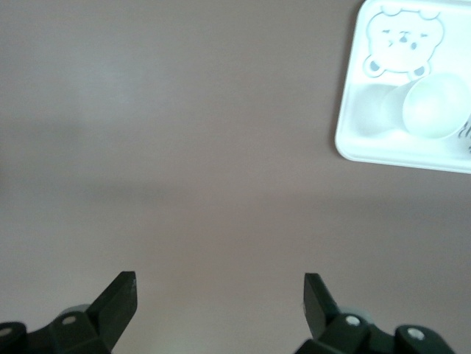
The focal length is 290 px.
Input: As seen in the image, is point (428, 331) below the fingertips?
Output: Yes.
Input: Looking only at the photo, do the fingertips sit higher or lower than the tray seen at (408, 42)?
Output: Lower.
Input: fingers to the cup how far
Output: Approximately 40.6 cm.
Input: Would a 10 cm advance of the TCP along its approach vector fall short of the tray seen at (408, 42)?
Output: Yes.
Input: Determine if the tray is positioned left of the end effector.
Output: No.
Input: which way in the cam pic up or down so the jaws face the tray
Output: Up.
